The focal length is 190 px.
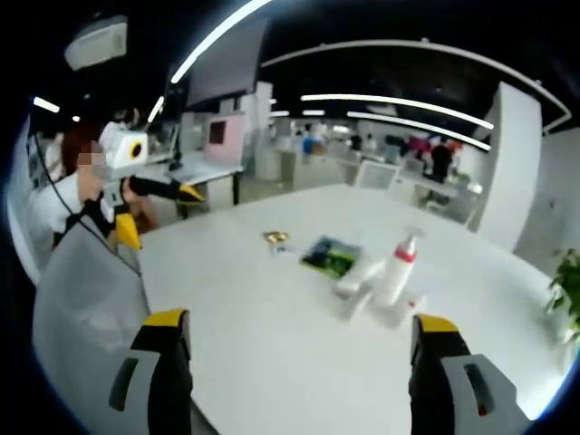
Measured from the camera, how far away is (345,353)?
0.792 ft

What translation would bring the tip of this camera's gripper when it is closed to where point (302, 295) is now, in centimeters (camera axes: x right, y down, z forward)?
(-1.0, 7.7, 22.4)

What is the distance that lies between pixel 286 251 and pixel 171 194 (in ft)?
1.003

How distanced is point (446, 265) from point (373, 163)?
1427mm

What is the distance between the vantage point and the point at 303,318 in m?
0.303

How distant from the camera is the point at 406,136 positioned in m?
4.054

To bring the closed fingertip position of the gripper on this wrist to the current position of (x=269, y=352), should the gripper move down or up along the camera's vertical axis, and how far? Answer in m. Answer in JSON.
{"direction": "down", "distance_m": 0.130}

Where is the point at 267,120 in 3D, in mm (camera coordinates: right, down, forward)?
(-847, -2664, 4261)

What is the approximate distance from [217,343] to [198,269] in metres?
0.195

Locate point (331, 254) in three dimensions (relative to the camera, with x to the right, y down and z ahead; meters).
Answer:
(0.076, 0.070, 0.481)

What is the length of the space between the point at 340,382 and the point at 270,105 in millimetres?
5294

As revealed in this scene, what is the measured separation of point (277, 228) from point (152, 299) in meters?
0.409

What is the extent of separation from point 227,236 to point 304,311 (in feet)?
1.036

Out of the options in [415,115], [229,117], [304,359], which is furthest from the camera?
[415,115]

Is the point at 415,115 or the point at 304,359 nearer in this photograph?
the point at 304,359

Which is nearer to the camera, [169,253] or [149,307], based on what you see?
[149,307]

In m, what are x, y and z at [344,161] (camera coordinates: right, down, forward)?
(0.635, -0.953, 2.655)

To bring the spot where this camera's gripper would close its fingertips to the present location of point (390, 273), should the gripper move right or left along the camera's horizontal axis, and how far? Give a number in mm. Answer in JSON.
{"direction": "right", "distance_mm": 140}

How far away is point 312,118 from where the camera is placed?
479.2 centimetres

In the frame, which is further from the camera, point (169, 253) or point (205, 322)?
point (169, 253)

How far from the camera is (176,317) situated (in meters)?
0.084

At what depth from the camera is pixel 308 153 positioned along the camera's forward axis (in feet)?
9.832

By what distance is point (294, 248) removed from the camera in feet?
1.640

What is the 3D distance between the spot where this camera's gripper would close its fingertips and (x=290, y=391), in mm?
170

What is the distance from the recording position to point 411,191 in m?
2.095

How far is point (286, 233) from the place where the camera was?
56.7 centimetres

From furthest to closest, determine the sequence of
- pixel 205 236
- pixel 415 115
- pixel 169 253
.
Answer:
pixel 415 115, pixel 205 236, pixel 169 253
